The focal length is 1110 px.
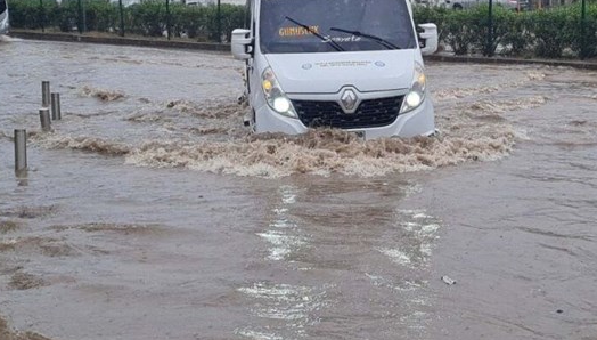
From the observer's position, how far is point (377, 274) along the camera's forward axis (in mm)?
7637

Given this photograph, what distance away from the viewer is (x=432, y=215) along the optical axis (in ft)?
31.3

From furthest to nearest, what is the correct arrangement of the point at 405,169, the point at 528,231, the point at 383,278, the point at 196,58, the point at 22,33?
the point at 22,33 > the point at 196,58 > the point at 405,169 > the point at 528,231 > the point at 383,278

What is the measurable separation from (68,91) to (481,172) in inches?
462

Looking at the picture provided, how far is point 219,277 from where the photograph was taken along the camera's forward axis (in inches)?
301

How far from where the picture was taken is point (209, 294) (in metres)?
7.24

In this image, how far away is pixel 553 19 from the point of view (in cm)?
2620

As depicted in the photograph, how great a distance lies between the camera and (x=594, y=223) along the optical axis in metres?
9.20

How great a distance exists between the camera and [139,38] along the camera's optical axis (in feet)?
123

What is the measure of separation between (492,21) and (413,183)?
1722 cm

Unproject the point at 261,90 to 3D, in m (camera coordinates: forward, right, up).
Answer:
(12.34, -0.40, 0.88)

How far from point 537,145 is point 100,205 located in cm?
580

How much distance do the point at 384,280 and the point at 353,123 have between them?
15.3 ft

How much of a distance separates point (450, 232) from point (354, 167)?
8.64 ft

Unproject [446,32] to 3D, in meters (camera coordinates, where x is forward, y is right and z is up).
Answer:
(28.35, 3.78, 3.52)

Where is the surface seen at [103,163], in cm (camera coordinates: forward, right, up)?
(1284, -222, 7)

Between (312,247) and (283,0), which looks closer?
(312,247)

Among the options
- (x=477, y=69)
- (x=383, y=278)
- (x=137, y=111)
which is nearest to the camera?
(x=383, y=278)

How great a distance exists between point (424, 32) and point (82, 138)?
15.2 feet

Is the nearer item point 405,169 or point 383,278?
point 383,278

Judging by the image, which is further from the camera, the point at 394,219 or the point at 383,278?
the point at 394,219

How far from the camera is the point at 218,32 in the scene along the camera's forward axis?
115 feet

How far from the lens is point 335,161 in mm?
11489
